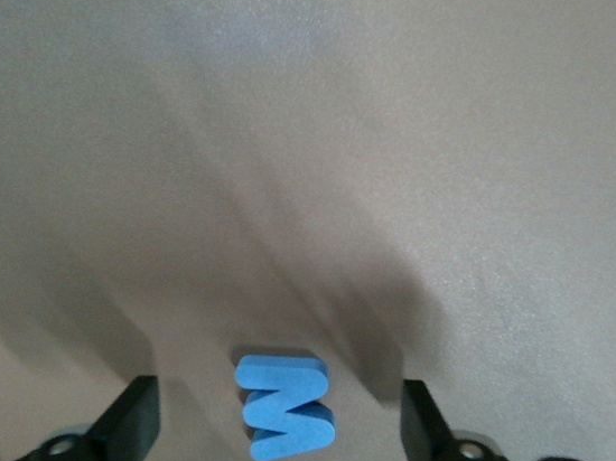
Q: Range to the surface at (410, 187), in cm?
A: Around 13.9 cm
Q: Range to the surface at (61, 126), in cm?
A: Around 14.1 cm
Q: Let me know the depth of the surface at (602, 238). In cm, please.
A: Around 13.9 cm
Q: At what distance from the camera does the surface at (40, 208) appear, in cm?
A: Around 14.6 cm
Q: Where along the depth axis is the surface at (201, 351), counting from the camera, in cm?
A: Around 15.3 cm
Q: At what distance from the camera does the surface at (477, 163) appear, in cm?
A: Around 13.7 cm
